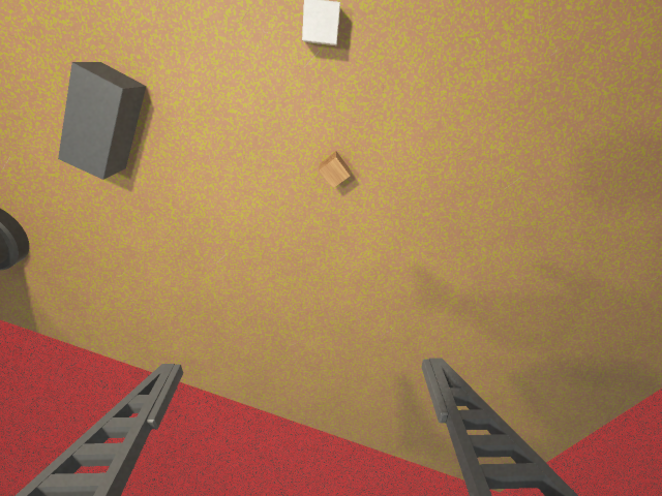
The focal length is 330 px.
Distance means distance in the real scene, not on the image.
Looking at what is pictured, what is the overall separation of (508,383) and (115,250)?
0.618 m

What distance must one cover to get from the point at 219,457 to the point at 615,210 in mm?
2648

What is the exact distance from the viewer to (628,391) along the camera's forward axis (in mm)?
547

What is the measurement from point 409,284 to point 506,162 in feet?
0.616

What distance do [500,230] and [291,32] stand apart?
1.051ft

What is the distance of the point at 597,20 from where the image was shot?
0.306 meters

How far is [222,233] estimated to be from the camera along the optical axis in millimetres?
418

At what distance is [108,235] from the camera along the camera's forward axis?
0.422 meters

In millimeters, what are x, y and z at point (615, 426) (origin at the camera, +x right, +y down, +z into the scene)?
(1758, 1101, 2064)

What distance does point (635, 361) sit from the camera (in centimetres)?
51.4

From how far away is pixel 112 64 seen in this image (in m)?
0.330

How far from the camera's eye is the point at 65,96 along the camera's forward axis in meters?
0.345

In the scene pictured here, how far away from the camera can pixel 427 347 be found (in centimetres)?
50.7

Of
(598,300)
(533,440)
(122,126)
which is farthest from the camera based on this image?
(533,440)

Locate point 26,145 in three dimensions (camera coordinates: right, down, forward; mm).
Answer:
(-336, -114, 369)

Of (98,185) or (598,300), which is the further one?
(598,300)

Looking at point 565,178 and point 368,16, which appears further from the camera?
point 565,178
